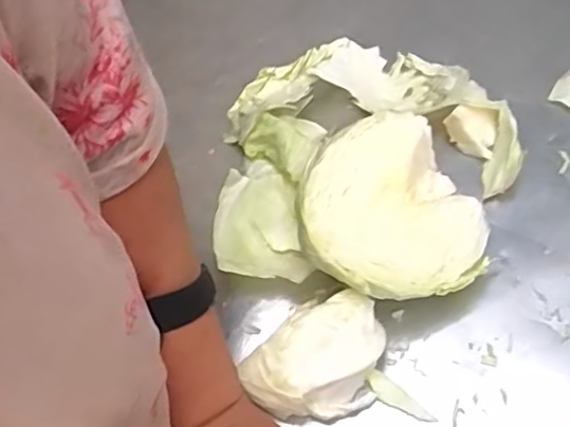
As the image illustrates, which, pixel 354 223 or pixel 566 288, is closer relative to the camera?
pixel 354 223

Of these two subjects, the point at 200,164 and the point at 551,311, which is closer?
the point at 551,311

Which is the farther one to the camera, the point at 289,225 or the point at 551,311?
the point at 289,225

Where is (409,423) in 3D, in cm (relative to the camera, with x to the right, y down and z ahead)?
(8.1, 13.6, 40.5)

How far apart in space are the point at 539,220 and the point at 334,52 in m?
0.221

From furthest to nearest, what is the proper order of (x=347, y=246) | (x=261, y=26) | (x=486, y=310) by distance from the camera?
(x=261, y=26)
(x=486, y=310)
(x=347, y=246)

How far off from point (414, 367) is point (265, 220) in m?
0.154

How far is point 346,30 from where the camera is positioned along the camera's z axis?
1.945ft

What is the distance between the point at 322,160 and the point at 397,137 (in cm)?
5.7

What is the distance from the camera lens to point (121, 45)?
30.0 cm

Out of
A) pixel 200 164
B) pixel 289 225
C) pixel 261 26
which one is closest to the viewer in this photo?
pixel 289 225

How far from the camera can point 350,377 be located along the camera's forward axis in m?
0.401

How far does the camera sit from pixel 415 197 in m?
0.421

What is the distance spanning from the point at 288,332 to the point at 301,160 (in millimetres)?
132

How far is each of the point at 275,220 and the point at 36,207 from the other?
0.305 m

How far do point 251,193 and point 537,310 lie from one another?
222mm

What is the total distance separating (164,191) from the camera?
36.1cm

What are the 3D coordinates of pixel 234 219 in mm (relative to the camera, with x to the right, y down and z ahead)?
(-37, 4, 475)

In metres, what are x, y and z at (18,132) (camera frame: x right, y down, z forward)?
(-0.076, -0.023, 0.188)

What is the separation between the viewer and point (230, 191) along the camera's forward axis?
18.56 inches

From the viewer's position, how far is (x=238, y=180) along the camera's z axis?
47.3cm

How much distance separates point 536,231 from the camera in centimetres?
46.6

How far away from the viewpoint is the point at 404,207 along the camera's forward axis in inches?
16.42
